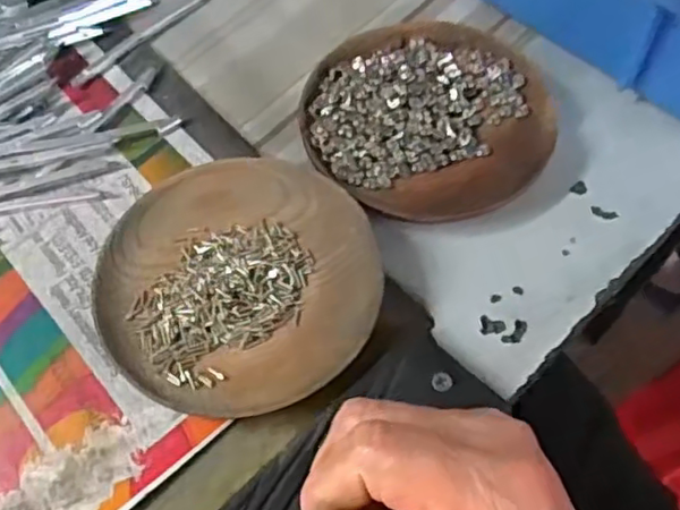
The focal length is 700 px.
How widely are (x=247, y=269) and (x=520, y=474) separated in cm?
14.2

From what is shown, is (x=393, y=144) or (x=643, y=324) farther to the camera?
(x=643, y=324)

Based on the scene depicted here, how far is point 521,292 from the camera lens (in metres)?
0.302

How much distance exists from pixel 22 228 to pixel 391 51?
0.198 meters

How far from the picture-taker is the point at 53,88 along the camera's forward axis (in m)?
0.351

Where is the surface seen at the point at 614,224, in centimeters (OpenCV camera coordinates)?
(12.2, -1.4, 31.9)

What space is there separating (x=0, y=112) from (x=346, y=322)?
0.669 ft

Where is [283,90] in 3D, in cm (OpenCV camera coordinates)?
(-2.9, -8.6, 36.3)

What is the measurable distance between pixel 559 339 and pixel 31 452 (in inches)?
8.40

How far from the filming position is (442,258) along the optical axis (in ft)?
1.010

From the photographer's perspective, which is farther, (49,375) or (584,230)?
(584,230)

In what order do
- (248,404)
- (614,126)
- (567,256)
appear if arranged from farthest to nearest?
(614,126) → (567,256) → (248,404)

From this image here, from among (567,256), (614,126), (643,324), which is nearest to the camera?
(567,256)

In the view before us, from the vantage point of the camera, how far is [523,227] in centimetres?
31.7

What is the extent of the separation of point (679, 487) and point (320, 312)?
22.97 inches

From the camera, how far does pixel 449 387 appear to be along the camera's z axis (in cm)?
27.0

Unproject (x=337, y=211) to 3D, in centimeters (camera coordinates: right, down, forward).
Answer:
(-0.1, -1.9, 30.6)

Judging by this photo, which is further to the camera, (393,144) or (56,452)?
(393,144)

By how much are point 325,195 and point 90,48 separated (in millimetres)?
167

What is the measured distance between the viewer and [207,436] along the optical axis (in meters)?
0.270

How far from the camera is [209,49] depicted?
1.233ft

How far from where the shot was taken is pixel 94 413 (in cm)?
27.6

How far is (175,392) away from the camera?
267mm
